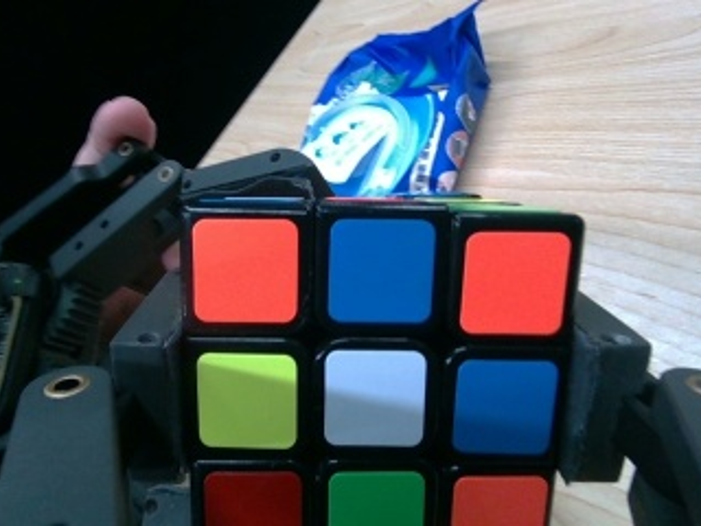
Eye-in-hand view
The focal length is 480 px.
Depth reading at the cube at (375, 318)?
2.8 inches
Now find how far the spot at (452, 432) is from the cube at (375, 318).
0.9 inches
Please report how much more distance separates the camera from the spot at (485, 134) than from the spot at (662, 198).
3.1 inches
